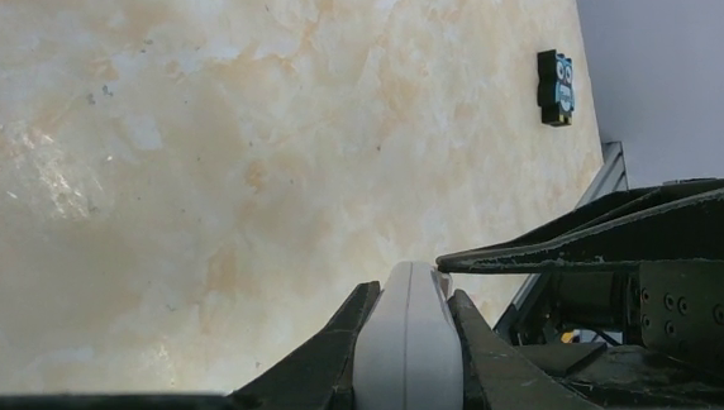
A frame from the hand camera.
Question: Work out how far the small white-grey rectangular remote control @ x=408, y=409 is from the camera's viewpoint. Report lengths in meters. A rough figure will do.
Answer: Roughly 0.08 m from the viewpoint.

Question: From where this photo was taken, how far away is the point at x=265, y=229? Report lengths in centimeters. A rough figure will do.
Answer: I'd estimate 27 cm.

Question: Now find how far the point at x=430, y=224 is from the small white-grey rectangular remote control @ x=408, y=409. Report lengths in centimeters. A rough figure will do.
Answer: 31 cm

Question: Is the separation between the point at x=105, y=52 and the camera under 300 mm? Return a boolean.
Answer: true

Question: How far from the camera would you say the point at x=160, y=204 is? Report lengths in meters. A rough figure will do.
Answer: 0.23 m.

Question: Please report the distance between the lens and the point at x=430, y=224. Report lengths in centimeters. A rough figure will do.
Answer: That's 38 cm.

